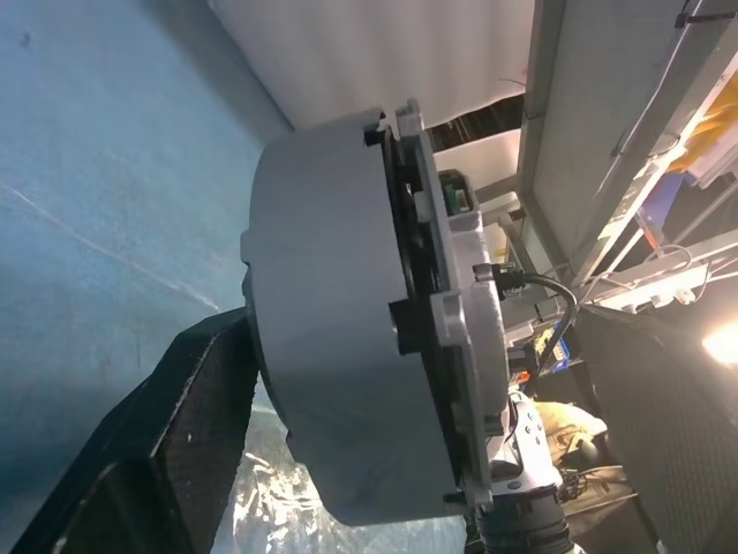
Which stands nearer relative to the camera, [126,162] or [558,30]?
[126,162]

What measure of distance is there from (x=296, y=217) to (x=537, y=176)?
33.97 inches

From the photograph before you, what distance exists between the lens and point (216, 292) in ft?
0.98

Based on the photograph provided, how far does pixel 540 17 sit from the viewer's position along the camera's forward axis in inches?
21.58

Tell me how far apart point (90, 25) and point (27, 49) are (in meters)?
0.08

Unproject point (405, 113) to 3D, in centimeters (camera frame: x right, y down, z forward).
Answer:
(0.7, -3.2, 8.7)

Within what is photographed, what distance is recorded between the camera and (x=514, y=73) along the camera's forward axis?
74.4 centimetres

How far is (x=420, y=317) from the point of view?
0.08 metres

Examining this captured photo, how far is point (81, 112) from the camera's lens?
235 millimetres

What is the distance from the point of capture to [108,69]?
0.919 feet

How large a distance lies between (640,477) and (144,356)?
0.20 meters

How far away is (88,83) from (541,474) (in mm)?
365

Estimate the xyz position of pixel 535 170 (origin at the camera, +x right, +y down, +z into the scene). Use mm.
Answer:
(317, -212, 860)

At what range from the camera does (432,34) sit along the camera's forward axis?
681mm

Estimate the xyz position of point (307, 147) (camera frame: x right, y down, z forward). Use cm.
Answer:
(-1.3, -2.8, 9.3)

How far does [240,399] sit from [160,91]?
0.33 meters

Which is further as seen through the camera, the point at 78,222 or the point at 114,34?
the point at 114,34

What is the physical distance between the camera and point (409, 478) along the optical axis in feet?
0.29

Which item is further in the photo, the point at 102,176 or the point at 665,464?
the point at 102,176

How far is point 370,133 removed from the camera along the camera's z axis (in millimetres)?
91

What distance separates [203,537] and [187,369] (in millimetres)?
26

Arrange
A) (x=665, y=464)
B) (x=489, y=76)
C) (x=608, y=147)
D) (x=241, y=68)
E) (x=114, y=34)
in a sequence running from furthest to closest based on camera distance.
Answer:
1. (x=489, y=76)
2. (x=241, y=68)
3. (x=608, y=147)
4. (x=114, y=34)
5. (x=665, y=464)

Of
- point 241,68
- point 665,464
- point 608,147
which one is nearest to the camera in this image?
point 665,464
